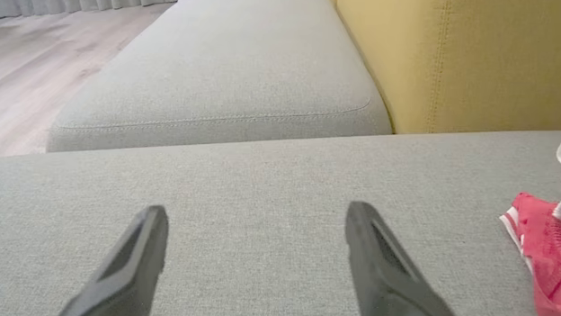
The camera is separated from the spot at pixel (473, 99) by 23.3 inches.
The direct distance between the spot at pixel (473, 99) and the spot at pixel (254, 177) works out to 13.3 inches.
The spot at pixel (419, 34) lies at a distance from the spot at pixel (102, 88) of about 20.2 inches.
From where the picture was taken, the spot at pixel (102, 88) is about 29.6 inches away.
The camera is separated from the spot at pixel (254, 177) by 16.3 inches.
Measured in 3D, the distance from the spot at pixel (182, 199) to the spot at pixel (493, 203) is 10.1 inches.
